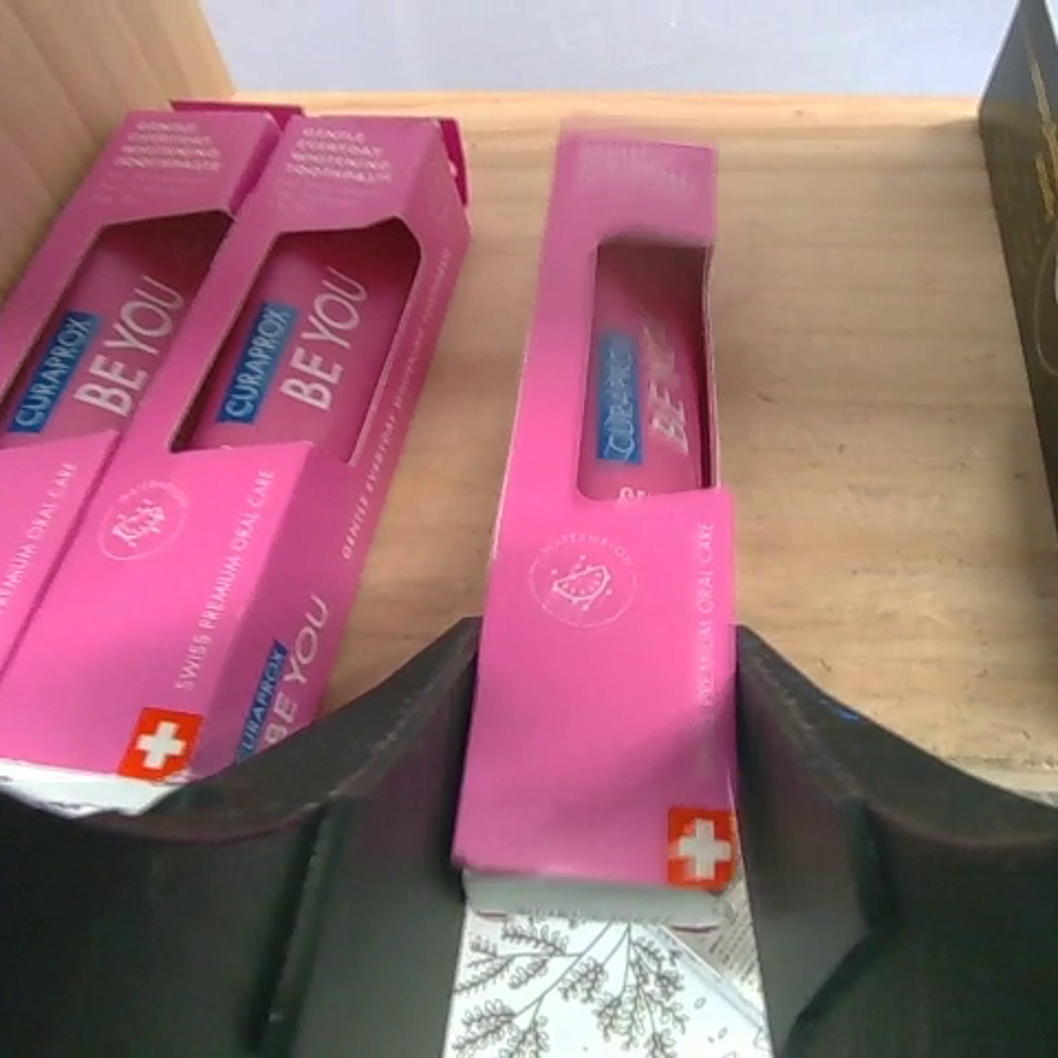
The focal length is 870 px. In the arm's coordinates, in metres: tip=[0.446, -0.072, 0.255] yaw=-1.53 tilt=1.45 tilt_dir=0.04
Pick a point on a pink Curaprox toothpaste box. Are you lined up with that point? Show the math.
Pink Curaprox toothpaste box: pixel (598, 770)
Where the gripper would land if lowered vertically: (605, 641)
Offset right in the picture ≈ 0.000 m
Offset up in the picture ≈ -0.029 m
Picture right, in the arm's axes = (cos(yaw), sin(yaw)) = (cos(-1.53), sin(-1.53)) = (0.041, -0.999)
Picture up, in the arm's axes = (-sin(yaw), cos(yaw)) = (0.999, 0.041)
Move = offset right × picture right + offset up × picture up = 0.000 × (0.041, -0.999) + (-0.029) × (0.999, 0.041) = (-0.029, -0.001) m
Target = tip + move = (0.446, -0.072) + (-0.029, -0.001) = (0.417, -0.073) m
Length of the move = √((-0.029)² + (-0.001)²) = 0.029 m
Lined up (within 0.02 m)? 0.029 ≥ 0.02, so no
